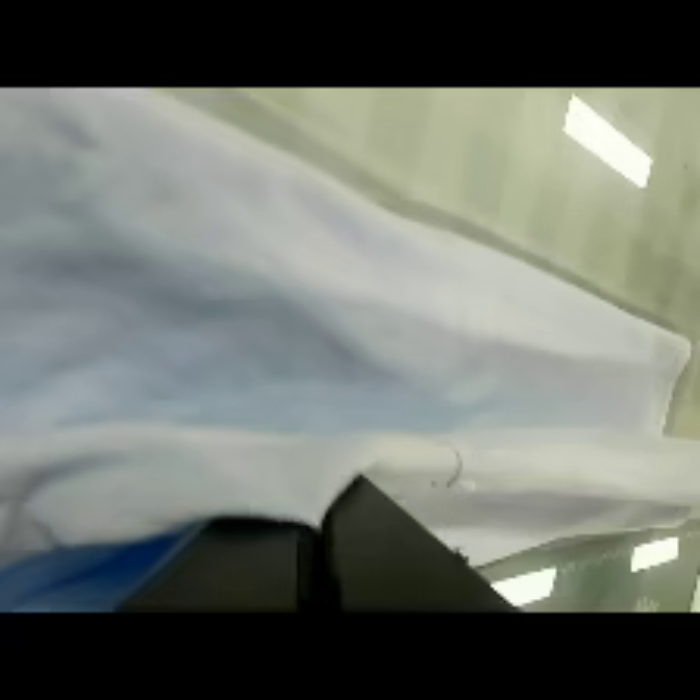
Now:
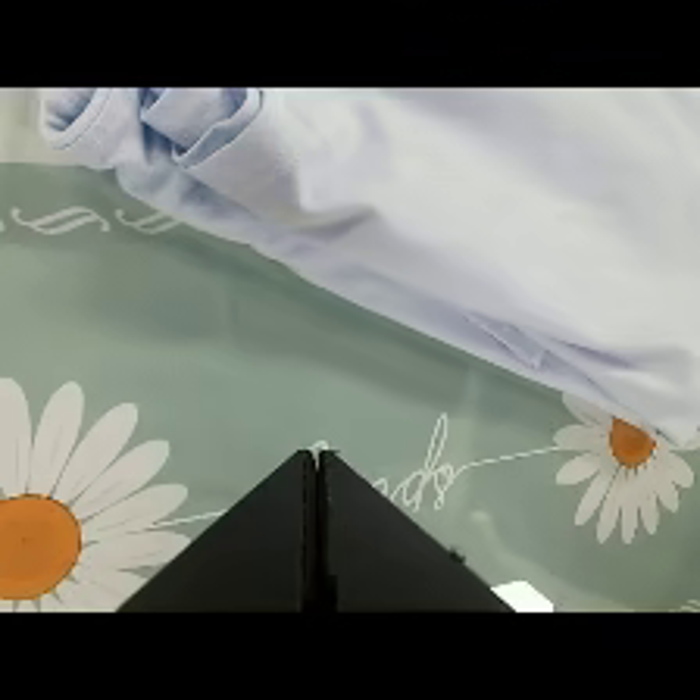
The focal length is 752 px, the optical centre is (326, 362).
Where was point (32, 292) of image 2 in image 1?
out of view
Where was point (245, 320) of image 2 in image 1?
out of view
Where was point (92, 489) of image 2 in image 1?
out of view
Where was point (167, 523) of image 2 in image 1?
out of view
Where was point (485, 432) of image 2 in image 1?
out of view
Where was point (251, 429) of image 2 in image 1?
out of view
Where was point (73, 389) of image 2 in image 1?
out of view
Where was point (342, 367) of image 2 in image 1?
out of view
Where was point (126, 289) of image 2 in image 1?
out of view
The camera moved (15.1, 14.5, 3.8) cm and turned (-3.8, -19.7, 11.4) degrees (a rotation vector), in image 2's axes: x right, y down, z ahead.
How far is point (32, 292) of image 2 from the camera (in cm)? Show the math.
Match in image 1: out of view, so can't triangulate
Depth ≈ 25.8 cm
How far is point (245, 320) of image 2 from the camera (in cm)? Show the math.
Match in image 1: out of view, so can't triangulate
Depth ≈ 29.7 cm
